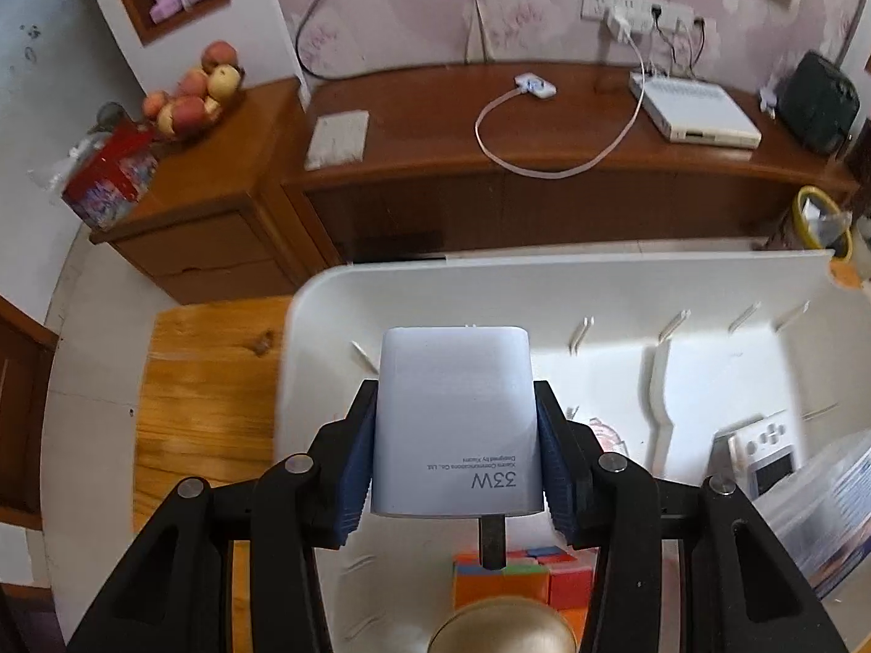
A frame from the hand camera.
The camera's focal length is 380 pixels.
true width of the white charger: 43 mm
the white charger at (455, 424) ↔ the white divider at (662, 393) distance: 135 mm
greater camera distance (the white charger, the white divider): The white divider
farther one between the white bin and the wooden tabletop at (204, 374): The wooden tabletop
